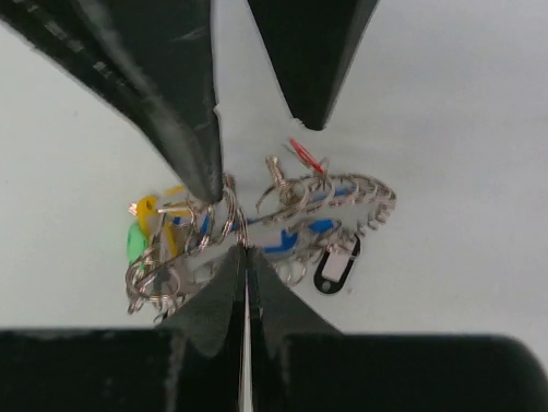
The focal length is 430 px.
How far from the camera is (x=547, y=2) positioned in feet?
1.012

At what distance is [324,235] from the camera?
0.302m

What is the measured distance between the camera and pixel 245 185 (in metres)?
0.283

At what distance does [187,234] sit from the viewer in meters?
0.276

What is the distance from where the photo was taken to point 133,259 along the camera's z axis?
26.7 cm

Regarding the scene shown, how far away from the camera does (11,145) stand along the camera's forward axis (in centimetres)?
24.7

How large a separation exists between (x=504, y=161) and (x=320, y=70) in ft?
0.837

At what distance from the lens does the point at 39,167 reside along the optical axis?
253mm

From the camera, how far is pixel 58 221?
0.261 meters

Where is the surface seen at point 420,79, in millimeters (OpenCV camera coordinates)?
(101, -87, 298)

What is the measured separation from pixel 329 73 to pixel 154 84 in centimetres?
6.2

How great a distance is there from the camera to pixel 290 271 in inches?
11.95

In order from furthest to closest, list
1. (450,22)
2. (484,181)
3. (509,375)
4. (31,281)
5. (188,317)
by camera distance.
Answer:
(484,181), (450,22), (31,281), (188,317), (509,375)

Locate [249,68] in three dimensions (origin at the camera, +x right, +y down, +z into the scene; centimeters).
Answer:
(-1.6, -8.7, 27.0)

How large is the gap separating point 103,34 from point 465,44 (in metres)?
0.298

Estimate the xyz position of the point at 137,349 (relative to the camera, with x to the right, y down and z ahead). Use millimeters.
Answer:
(-11, 11, 33)

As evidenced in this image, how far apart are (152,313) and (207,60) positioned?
23.4 centimetres

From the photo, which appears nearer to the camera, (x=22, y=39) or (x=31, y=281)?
(x=22, y=39)

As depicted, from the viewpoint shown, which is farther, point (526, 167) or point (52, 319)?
point (526, 167)

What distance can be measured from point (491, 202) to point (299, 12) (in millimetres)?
271

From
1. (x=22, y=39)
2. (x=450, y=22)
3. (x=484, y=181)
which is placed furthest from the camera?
(x=484, y=181)

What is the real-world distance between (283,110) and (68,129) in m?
0.135

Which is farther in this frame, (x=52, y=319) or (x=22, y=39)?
(x=52, y=319)
